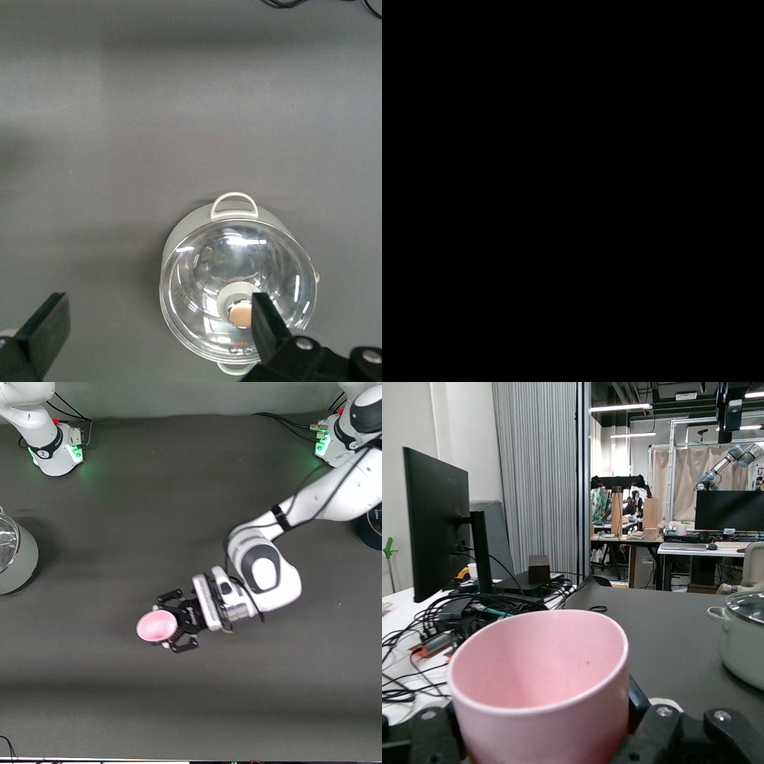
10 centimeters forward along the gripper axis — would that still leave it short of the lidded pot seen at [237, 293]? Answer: yes
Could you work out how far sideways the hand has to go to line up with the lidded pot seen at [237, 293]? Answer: 10.0 centimeters right
